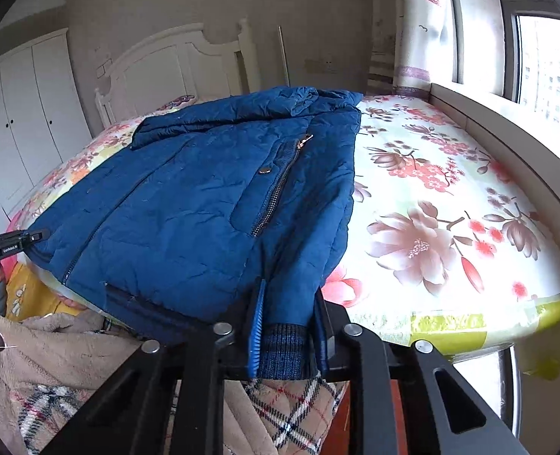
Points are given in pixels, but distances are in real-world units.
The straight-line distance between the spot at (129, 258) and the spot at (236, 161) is 15.4 centimeters.
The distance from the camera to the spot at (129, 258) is 14.8 centimeters.
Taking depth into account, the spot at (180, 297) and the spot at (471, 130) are 49.7 centimeters apart.
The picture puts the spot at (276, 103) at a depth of 34.2 centimeters.
